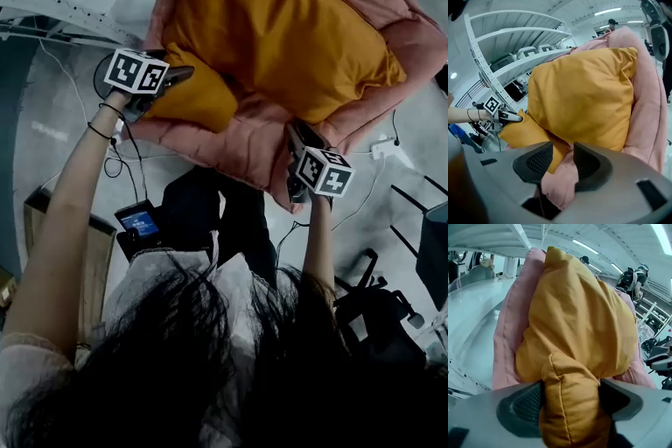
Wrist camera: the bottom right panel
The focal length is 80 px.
### How far is the orange cushion at (579, 318) from me, looking through this camera, in centimetres? Number only.
13.1

### I'd like the distance from the camera to the spot at pixel (518, 282). (in centimetres) Number only.
16.6

### distance the orange cushion at (579, 318) and the spot at pixel (589, 338)
(in centimetres) Number only.
5.5

### Let me know the depth of the spot at pixel (547, 289). (in centimetres) Number only.
13.4

### Distance of the spot at pixel (568, 397) from the lens, in centimetres? Number only.
5.6

### So how far away from us is the spot at pixel (557, 291) in this picture, in centimetres? Number only.
12.8

### Find how much deeper the spot at pixel (554, 327) is than the spot at pixel (558, 390) in this image. (in centimetres) Number only.
6.0

### From this vantage point, how far off is the spot at pixel (589, 338), in centimetres? Number only.
15.8

